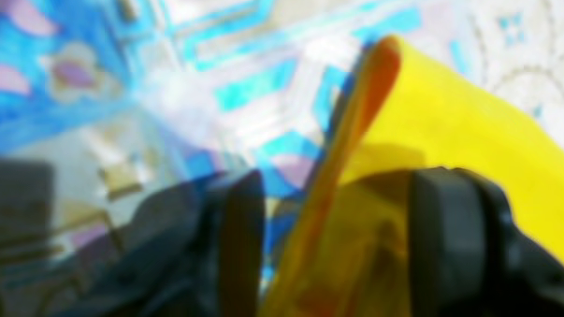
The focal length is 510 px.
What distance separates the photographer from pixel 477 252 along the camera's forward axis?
0.266 feet

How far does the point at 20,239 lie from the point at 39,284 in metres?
0.010

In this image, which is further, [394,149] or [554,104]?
[554,104]

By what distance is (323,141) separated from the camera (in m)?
0.127

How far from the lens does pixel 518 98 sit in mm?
149

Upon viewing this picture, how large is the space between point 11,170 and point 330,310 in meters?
0.073

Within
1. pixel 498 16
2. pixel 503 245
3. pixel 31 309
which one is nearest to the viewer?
pixel 503 245

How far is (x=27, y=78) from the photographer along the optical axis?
0.368 feet

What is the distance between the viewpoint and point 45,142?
0.370ft

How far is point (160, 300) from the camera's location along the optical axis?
0.263 feet

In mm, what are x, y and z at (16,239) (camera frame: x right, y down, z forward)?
(-53, 17, 111)

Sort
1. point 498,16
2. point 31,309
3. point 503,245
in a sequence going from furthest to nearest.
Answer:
point 498,16, point 31,309, point 503,245

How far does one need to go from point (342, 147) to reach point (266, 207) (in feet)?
0.076

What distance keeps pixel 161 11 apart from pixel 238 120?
2.7 cm

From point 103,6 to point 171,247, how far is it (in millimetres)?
56

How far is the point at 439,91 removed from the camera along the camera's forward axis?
0.391 ft

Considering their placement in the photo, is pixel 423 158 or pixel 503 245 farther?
pixel 423 158

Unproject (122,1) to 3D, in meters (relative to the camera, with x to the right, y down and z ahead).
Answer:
(-0.032, -0.032, 0.117)

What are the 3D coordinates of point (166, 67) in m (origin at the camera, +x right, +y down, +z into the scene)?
(-0.024, -0.019, 0.120)

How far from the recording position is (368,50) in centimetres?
13.4

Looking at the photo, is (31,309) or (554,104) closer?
(31,309)

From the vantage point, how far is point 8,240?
0.362 ft
